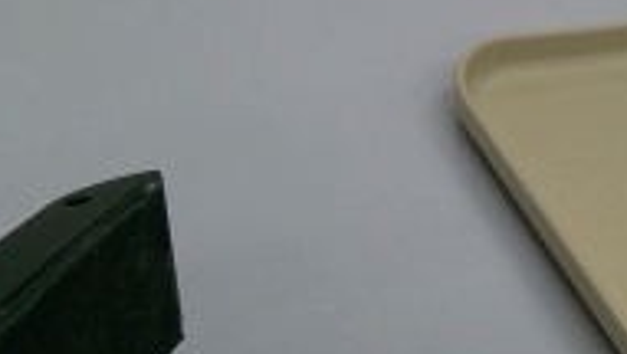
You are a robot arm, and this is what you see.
Q1. camera to the point at (576, 31) distance pls
A: 113.6 centimeters B: 240.2 centimeters C: 25.4 centimeters D: 53.8 centimeters
A1. C: 25.4 centimeters

Q2. The point at (543, 8) or the point at (612, 303): which one is farther away from the camera?
A: the point at (612, 303) B: the point at (543, 8)
A2. B: the point at (543, 8)

Q3. Quick one: depth of the point at (559, 80)?
A: 10.6 centimeters B: 24.9 centimeters C: 6.9 centimeters D: 16.2 centimeters
A3. B: 24.9 centimeters

Q4. Compute the depth of the point at (622, 303) in camera coordinates.
A: 12.3 centimeters B: 18.6 centimeters C: 8.2 centimeters
A4. B: 18.6 centimeters

Q5. What's the distance between the point at (576, 31) and the point at (185, 122)?
A: 10.0 centimeters B: 14.3 centimeters C: 20.6 centimeters
A5. B: 14.3 centimeters

Q6. Let me know the depth of the point at (313, 50).
A: 25.6 centimeters B: 54.1 centimeters
A6. A: 25.6 centimeters

